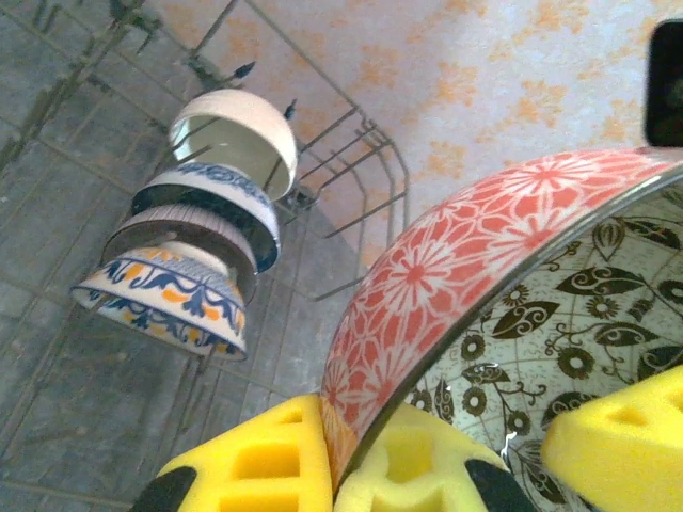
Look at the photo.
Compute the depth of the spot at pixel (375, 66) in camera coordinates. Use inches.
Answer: I'd estimate 20.1 in.
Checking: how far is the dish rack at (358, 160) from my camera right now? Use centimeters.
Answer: That's 53.4 cm.
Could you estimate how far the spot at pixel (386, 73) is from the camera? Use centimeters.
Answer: Close to 51.1 cm.
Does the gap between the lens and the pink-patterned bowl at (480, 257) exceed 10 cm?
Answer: no
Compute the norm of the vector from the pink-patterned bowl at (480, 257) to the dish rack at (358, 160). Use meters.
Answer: Estimated: 0.487 m.
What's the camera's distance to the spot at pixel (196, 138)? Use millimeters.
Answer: About 390 mm from the camera.
